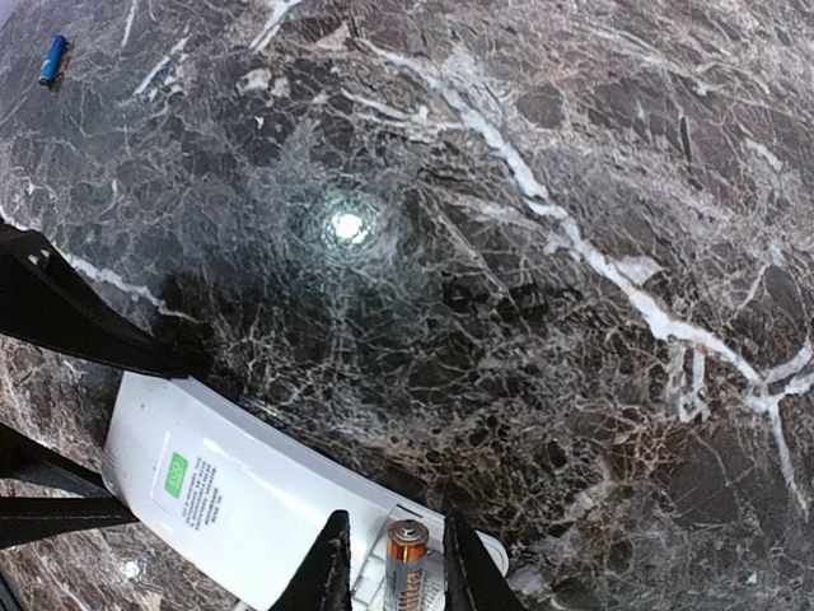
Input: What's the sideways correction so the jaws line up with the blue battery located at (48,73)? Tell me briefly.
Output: Roughly 9.4 in left for the blue battery located at (48,73).
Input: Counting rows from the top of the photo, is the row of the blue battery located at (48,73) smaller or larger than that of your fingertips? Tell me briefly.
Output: The row number is smaller for the blue battery located at (48,73).
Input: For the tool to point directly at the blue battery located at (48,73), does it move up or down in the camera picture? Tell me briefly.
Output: Head up to aim at the blue battery located at (48,73).
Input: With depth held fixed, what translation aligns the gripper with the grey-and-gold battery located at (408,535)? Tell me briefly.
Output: Jog 0.1 in right and 0.1 in down.
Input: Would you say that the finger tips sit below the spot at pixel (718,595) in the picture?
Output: No.
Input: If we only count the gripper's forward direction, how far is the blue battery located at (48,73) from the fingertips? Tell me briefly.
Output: Roughly 7.4 in ahead of the tips.
